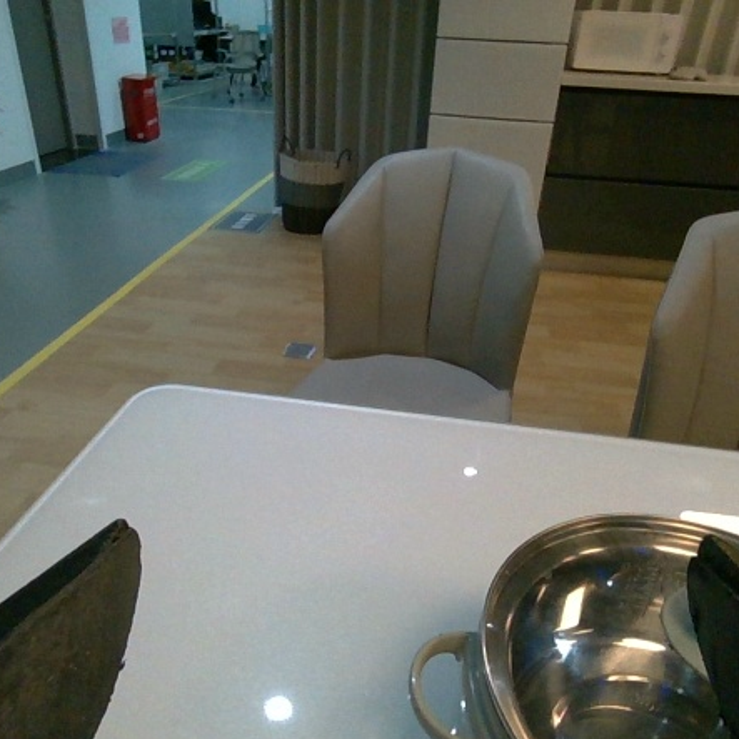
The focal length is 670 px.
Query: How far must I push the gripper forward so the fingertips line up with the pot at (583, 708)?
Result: 19.2 cm
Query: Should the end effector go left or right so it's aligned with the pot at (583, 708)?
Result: right
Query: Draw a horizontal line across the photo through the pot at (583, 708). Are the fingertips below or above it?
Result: above
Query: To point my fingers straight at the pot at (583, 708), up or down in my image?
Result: down
